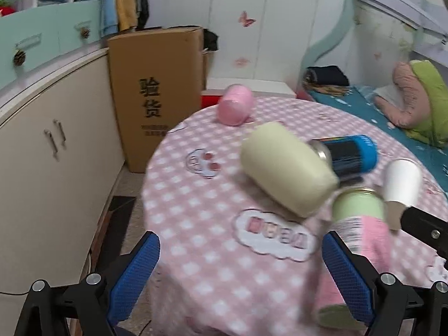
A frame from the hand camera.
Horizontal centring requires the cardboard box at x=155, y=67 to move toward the right.
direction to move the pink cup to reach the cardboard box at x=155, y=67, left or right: left
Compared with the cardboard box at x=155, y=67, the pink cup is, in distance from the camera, closer.
